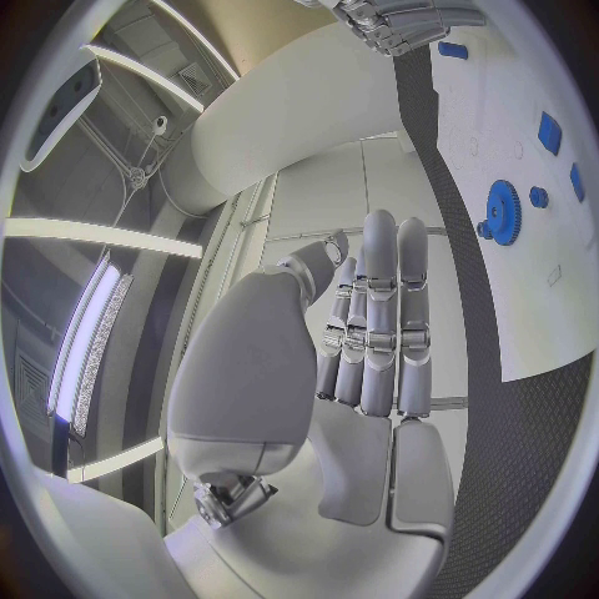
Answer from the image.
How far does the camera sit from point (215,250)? 158.1 cm
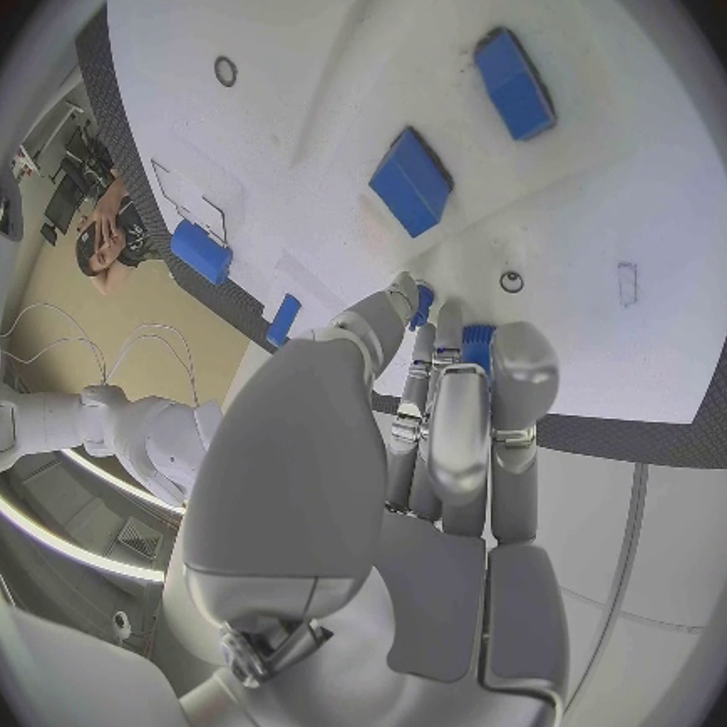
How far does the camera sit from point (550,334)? 9.5 cm
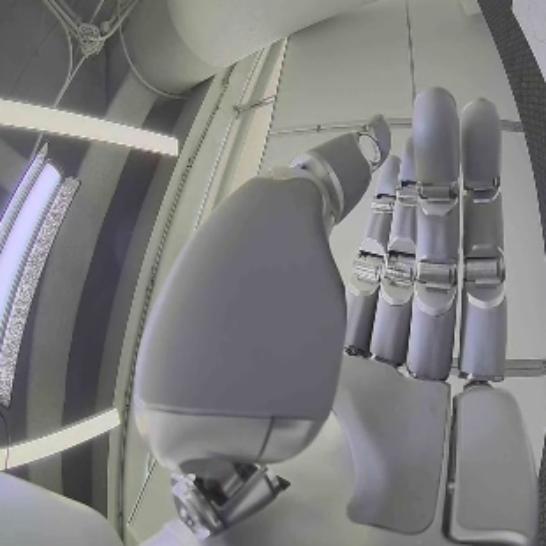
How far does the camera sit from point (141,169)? 151.1 cm
